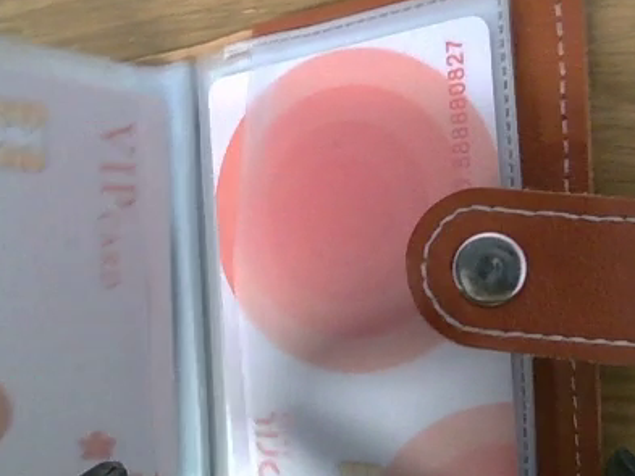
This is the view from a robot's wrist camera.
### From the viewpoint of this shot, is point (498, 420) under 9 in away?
yes

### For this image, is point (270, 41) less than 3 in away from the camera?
no

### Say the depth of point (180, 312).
Point (180, 312) sits 5.0 in from the camera.

